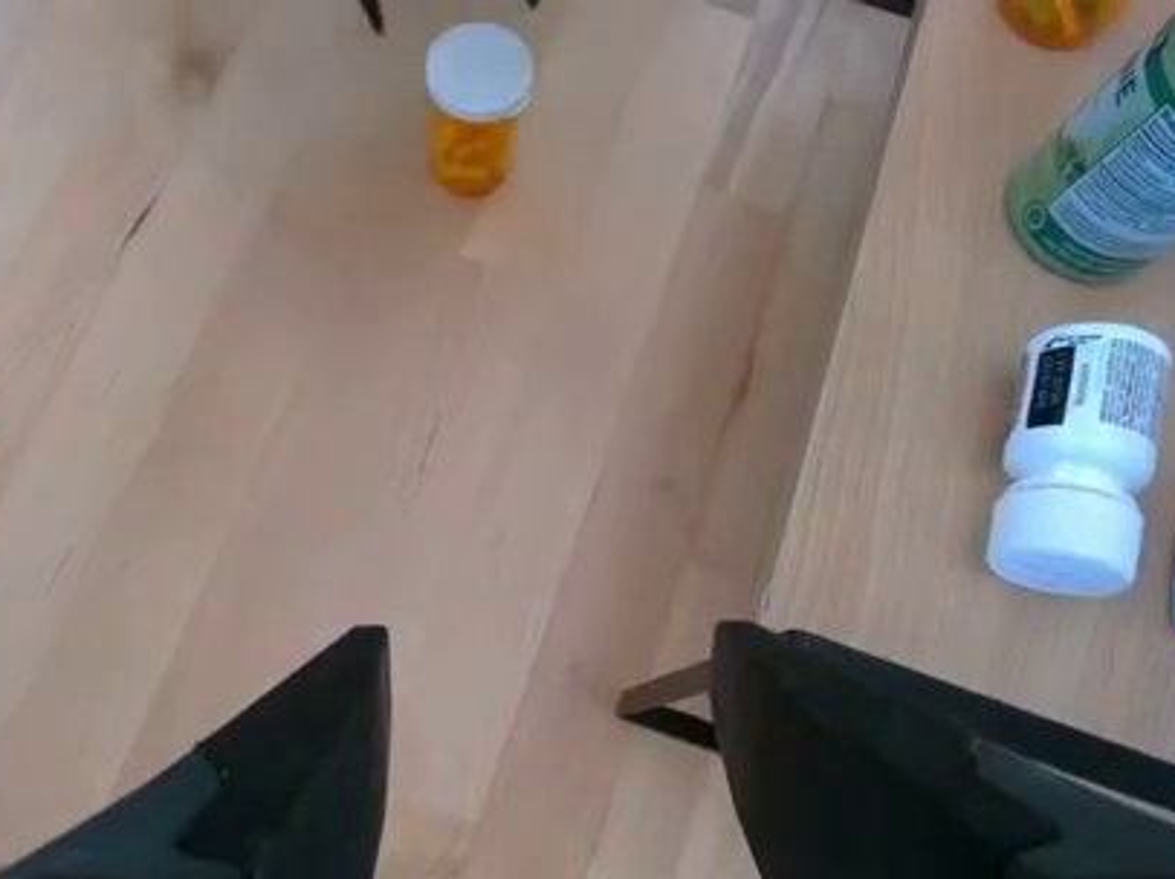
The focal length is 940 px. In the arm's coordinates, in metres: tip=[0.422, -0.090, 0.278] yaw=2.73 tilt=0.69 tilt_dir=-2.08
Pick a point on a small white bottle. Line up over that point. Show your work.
Small white bottle: at (1098, 362)
Going straight down, the gripper lands at: (433, 786)
Error right in the image ≈ 0.161 m
Error up in the image ≈ 0.098 m
Image right, in the arm's axes = (cos(yaw), sin(yaw)) = (cos(2.73), sin(2.73)) = (-0.916, 0.400)
Image up, in the arm's axes = (-sin(yaw), cos(yaw)) = (-0.400, -0.916)
Move = error right · image right + error up · image up = 0.161 · (-0.916, 0.400) + 0.098 · (-0.400, -0.916) = (-0.187, -0.025) m
New position = tip + move = (0.422, -0.090) + (-0.187, -0.025) = (0.235, -0.115) m
Distance to move = √((-0.187)² + (-0.025)²) = 0.189 m
Lined up to begin with (within 0.02 m)? 0.189 ≥ 0.02, so no
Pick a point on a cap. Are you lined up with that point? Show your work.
Cap: at (1066, 524)
Going straight down, the gripper lands at: (433, 786)
Error right in the image ≈ 0.149 m
Error up in the image ≈ 0.056 m
Image right, in the arm's axes = (cos(yaw), sin(yaw)) = (cos(2.73), sin(2.73)) = (-0.916, 0.400)
Image up, in the arm's axes = (-sin(yaw), cos(yaw)) = (-0.400, -0.916)
Move = error right · image right + error up · image up = 0.149 · (-0.916, 0.400) + 0.056 · (-0.400, -0.916) = (-0.159, 0.008) m
New position = tip + move = (0.422, -0.090) + (-0.159, 0.008) = (0.263, -0.082) m
Distance to move = √((-0.159)² + 0.008²) = 0.159 m
Lined up (within 0.02 m)? 0.159 ≥ 0.02, so no
